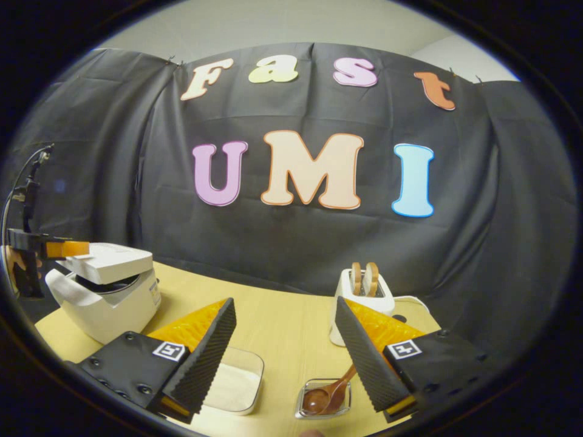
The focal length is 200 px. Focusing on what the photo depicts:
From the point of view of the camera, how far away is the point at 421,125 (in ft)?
1.83

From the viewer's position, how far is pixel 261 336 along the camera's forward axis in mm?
387

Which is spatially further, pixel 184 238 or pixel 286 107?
pixel 184 238

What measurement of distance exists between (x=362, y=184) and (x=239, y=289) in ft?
1.89

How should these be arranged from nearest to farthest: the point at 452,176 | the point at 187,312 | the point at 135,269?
1. the point at 135,269
2. the point at 187,312
3. the point at 452,176

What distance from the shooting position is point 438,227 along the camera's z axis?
0.54 meters

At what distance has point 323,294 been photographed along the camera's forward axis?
691 millimetres

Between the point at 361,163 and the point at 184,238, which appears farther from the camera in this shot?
the point at 184,238

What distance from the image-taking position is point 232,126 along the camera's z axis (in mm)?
673

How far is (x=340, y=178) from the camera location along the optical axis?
0.63 metres

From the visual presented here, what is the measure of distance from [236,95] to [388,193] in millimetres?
761

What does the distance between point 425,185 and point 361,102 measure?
431 millimetres

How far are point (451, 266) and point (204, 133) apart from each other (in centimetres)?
116.3

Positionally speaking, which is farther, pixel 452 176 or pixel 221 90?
pixel 221 90

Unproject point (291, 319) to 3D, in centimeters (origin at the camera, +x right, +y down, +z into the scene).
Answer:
(0.2, 31.4, 46.7)

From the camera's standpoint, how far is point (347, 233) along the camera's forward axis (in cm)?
64.2

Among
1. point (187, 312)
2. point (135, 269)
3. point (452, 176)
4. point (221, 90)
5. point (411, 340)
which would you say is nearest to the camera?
point (411, 340)

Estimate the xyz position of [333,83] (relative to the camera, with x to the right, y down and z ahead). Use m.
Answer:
(0.174, -0.637, 0.607)

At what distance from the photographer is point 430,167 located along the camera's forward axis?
0.55 m

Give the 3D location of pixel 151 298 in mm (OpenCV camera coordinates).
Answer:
(-327, 209, 330)

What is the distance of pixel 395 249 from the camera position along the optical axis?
592 millimetres

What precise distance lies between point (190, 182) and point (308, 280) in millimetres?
654

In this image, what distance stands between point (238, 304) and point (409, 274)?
591 millimetres
